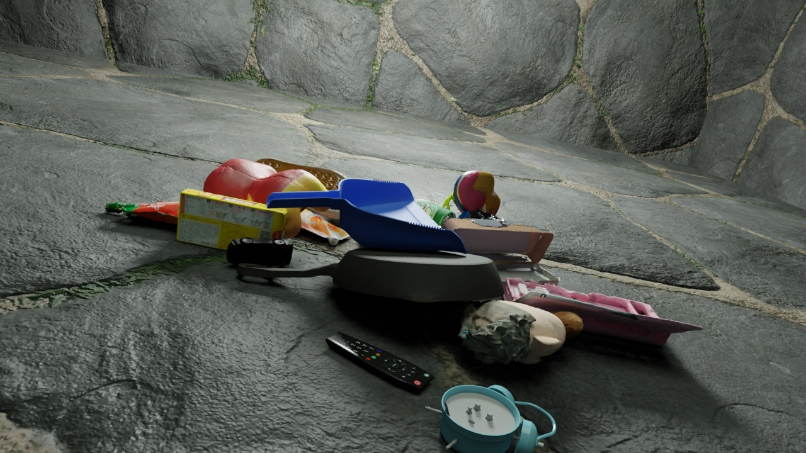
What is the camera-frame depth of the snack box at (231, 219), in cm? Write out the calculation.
Edge pixels: (178, 213), (284, 235)
Physical size across the view ≈ 15.8 cm
Size in the image = √((284 - 178)² + (235 - 213)²) = 108 px
Focal length ≈ 580 px
Distance = focal length × physical size / size in the image = 580 × 15.8 / 108 = 84.9 cm
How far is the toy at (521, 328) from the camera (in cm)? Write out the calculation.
Edge pixels: (460, 325), (581, 331)
Physical size across the view ≈ 14.6 cm
Size in the image = √((581 - 460)² + (331 - 325)²) = 121 px
Distance = focal length × physical size / size in the image = 580 × 14.6 / 121 = 70.0 cm
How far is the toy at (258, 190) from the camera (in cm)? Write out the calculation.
Edge pixels: (208, 175), (300, 229)
Physical size across the view ≈ 17.4 cm
Size in the image = √((300 - 208)² + (229 - 175)²) = 107 px
Distance = focal length × physical size / size in the image = 580 × 17.4 / 107 = 94.3 cm
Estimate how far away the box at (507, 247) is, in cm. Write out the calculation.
Edge pixels: (442, 226), (553, 236)
Physical size across the view ≈ 18.3 cm
Size in the image = √((553 - 442)² + (236 - 226)²) = 111 px
Distance = focal length × physical size / size in the image = 580 × 18.3 / 111 = 95.6 cm
